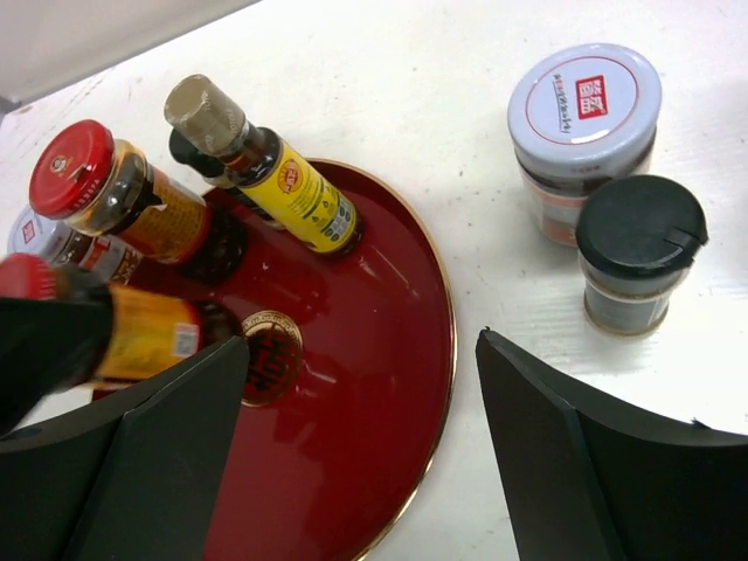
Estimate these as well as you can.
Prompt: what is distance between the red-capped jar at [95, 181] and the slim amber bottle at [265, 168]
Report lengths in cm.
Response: 10.4 cm.

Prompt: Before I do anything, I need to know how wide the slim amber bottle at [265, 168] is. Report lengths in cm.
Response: 3.6 cm.

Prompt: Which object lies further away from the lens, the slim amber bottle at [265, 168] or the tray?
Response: The tray.

